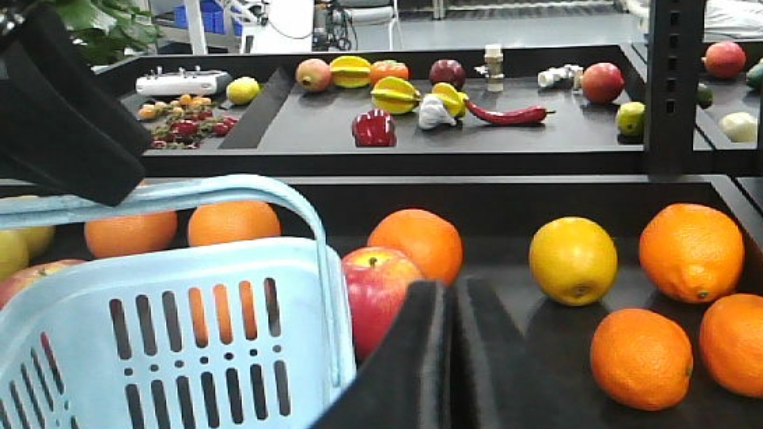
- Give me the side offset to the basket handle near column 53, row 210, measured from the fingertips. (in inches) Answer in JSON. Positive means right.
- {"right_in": -6.9}
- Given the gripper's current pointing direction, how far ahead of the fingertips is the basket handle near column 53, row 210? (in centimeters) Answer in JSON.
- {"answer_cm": 18.9}
